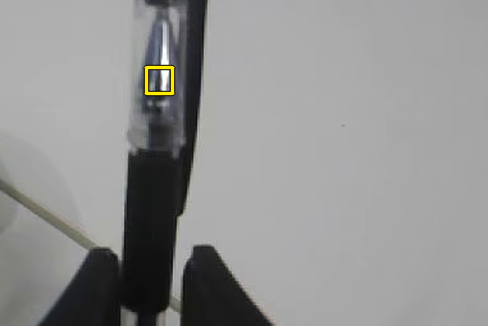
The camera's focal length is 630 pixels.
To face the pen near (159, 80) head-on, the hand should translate 0 cm to the right and 4 cm up.
